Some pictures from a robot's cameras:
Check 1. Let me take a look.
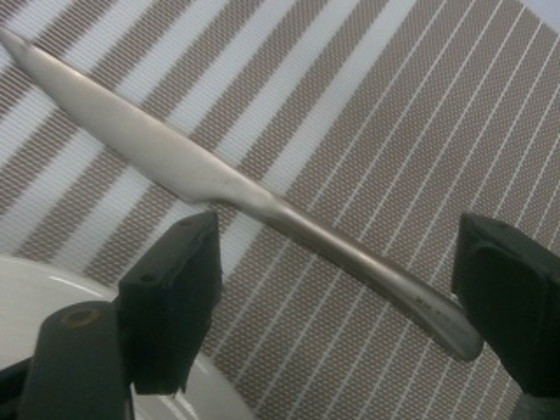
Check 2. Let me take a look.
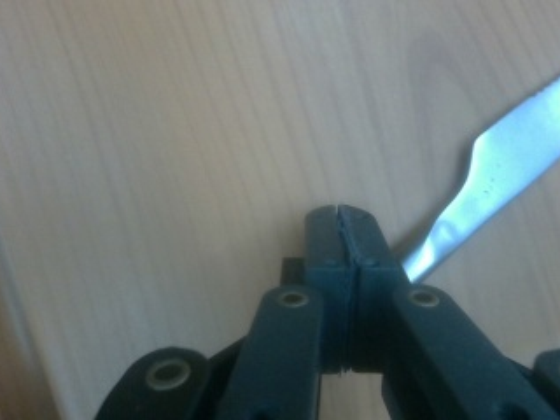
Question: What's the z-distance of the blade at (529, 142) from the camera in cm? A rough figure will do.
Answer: Close to 12 cm.

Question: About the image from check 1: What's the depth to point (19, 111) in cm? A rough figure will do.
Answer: Point (19, 111) sits about 16 cm away.

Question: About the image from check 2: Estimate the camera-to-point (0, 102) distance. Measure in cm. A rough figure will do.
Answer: Its depth is about 12 cm.

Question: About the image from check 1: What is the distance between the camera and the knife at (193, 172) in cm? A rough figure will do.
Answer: It's 17 cm away.

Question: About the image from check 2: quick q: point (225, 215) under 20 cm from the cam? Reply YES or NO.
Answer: YES.

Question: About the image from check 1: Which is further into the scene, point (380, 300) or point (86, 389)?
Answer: Point (380, 300).

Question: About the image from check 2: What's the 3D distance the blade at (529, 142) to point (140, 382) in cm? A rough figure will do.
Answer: Close to 13 cm.

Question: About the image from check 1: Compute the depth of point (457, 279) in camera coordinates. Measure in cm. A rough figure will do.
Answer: Estimated at 9 cm.

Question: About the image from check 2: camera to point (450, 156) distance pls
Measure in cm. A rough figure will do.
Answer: Depth: 12 cm.

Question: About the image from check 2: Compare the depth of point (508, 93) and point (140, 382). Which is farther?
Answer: Point (508, 93) is farther.

